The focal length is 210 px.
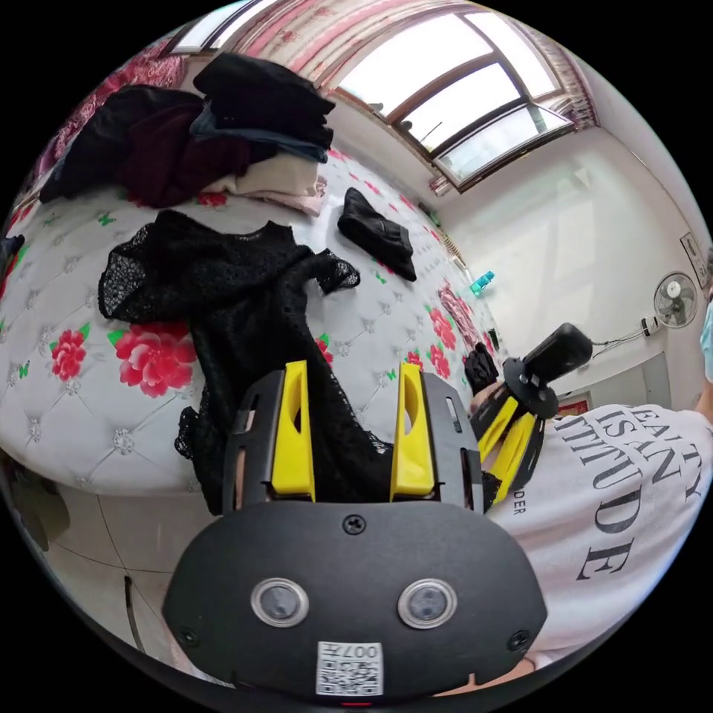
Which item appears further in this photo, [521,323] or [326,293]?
[521,323]

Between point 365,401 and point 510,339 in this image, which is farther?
point 510,339

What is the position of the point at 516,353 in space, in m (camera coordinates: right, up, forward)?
(1.645, 0.079, 1.847)

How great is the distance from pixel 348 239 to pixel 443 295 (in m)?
0.732

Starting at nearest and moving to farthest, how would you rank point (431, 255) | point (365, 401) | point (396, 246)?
point (365, 401), point (396, 246), point (431, 255)

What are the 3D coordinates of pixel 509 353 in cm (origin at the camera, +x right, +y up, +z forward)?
(159.1, 8.8, 189.9)

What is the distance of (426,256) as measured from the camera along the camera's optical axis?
1.408m

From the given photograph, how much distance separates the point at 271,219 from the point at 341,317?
1.340ft

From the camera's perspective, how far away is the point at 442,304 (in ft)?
3.919

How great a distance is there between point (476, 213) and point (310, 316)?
9.270 feet

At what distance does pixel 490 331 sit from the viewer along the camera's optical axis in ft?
6.166

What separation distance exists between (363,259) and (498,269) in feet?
6.730

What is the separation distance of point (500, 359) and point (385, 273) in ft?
4.961

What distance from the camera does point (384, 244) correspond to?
0.831 meters

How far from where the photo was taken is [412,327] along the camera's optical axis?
0.843 m

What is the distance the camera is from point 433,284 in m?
1.234

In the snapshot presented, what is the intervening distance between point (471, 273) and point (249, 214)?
8.135 ft

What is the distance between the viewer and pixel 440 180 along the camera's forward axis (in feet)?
6.109

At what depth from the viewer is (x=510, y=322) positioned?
1.896m

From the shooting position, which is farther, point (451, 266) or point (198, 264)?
point (451, 266)

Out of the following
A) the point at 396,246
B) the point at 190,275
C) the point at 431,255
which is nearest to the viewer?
the point at 190,275

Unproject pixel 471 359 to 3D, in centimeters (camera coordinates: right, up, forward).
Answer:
(63.9, 0.9, 111.4)

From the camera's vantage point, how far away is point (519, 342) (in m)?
1.823
